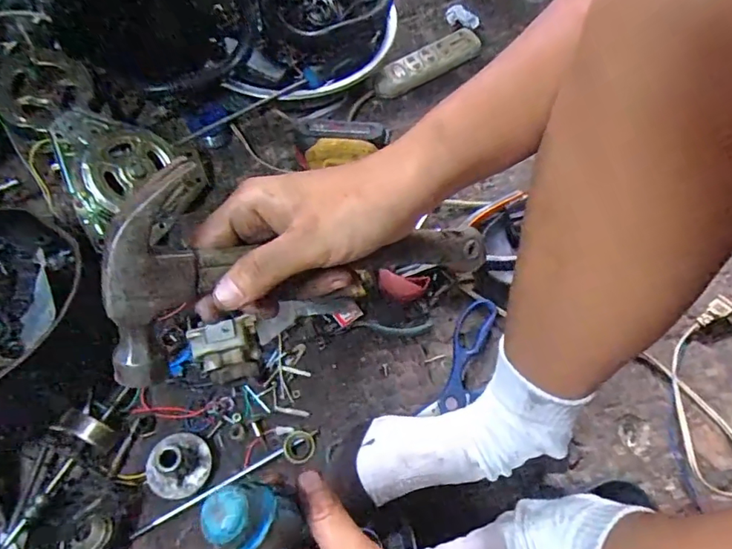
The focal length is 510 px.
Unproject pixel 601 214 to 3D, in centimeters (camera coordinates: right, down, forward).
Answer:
(12.4, -3.2, 26.8)

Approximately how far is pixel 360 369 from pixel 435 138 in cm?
33.4

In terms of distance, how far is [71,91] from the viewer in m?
0.606

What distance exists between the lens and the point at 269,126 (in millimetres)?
705

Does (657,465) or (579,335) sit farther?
(657,465)

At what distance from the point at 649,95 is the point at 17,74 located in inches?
26.39

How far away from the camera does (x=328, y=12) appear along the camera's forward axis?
68.2 centimetres

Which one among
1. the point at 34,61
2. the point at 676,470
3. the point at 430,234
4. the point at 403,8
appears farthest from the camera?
the point at 403,8

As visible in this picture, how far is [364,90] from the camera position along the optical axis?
716 mm

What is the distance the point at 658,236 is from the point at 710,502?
1.217 feet

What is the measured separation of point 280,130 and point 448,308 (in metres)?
0.343

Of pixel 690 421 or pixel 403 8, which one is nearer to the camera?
pixel 690 421

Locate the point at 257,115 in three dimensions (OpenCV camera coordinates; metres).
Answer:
(-0.149, -0.219, 0.701)

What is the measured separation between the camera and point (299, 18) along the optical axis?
2.159 ft

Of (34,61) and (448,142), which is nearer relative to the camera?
(448,142)

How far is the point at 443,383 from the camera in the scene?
21.21 inches

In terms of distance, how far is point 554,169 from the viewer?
0.886 ft

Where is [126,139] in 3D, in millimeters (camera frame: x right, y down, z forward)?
(-267, -150, 568)

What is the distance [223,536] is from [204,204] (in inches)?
19.41

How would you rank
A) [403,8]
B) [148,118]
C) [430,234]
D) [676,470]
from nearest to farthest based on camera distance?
[430,234] < [676,470] < [148,118] < [403,8]

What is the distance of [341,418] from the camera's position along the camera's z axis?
520 millimetres

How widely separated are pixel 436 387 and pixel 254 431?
7.54 inches

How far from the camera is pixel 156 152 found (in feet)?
1.918
